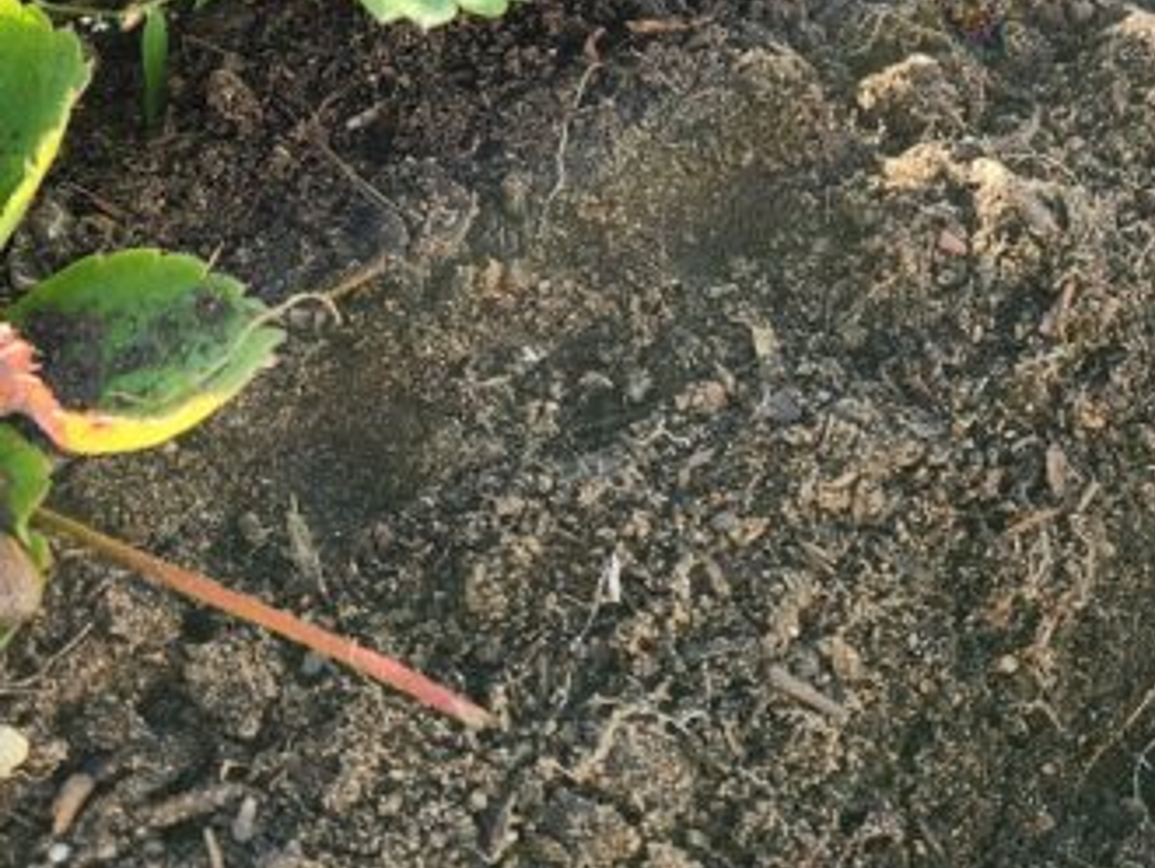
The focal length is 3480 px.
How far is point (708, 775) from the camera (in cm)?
50.4
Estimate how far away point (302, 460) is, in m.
0.512
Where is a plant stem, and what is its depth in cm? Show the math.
Position in the image: (267, 617)
Edge pixels: (40, 516), (488, 719)
Apparent size = √((488 - 40)² + (719 - 516)²) = 492 px
True size ≈ 7.0 cm
Distance from the camera = focal length × true size / apparent size = 3480 × 7.0 / 492 = 49.5 cm
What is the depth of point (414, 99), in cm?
53.6
